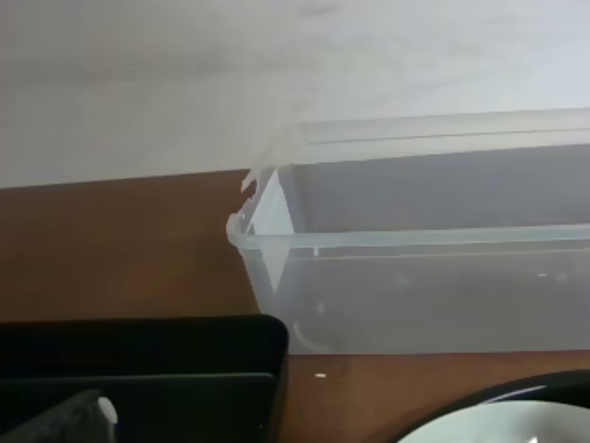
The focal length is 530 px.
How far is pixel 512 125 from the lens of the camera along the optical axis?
405mm

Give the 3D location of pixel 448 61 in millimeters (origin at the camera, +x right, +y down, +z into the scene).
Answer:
(161, -168, 543)

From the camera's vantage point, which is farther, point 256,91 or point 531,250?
point 256,91

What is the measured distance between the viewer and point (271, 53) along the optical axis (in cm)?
56.4

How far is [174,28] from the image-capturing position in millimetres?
566

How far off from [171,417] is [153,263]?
0.616ft

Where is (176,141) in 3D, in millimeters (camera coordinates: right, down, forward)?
(-131, -90, 630)

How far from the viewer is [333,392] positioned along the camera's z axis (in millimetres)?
319

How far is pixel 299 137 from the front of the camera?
1.445 feet

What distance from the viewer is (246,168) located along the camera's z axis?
0.634 metres

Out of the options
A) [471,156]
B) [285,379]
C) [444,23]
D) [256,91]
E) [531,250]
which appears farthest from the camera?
[256,91]

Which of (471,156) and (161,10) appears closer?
(471,156)

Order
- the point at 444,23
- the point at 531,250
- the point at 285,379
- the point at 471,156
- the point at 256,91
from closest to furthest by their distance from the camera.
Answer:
1. the point at 531,250
2. the point at 285,379
3. the point at 471,156
4. the point at 444,23
5. the point at 256,91

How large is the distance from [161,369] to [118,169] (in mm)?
361

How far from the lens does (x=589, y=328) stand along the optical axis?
0.285 m

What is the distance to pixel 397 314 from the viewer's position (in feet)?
1.012

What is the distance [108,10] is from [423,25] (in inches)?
12.46

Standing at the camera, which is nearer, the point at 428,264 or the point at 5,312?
the point at 428,264

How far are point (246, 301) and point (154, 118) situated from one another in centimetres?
29.3

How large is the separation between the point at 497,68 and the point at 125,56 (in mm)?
391

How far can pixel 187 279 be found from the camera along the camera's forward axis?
1.490 ft

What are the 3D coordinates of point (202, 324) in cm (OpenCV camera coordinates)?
(-5.4, 6.2, 33.3)

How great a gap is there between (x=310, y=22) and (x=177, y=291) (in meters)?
0.296
